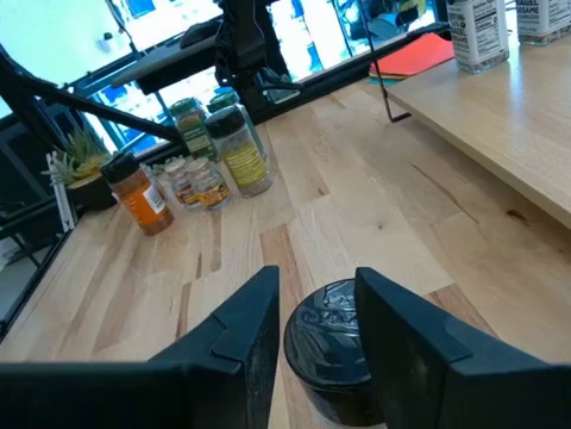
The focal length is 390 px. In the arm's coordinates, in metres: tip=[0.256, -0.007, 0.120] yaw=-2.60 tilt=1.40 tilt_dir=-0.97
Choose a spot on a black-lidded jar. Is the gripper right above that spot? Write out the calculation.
Black-lidded jar: at (330, 346)
Spot straight below the gripper: (343, 336)
Error right in the picture ≈ -0.005 m
Error up in the picture ≈ -0.002 m
Picture right, in the arm's axes = (cos(yaw), sin(yaw)) = (cos(-2.60), sin(-2.60)) = (-0.857, -0.516)
Picture up, in the arm's axes = (-sin(yaw), cos(yaw)) = (0.516, -0.857)
Move = error right * picture right + error up * picture up = -0.005 * (-0.857, -0.516) + (-0.002) * (0.516, -0.857) = (0.003, 0.004) m
Target = tip + move = (0.256, -0.007) + (0.003, 0.004) = (0.259, -0.003) m
Length of the move = sqrt(0.003^2 + 0.004^2) = 0.005 m
Lined up (within 0.02 m)? 0.005 < 0.02, so yes
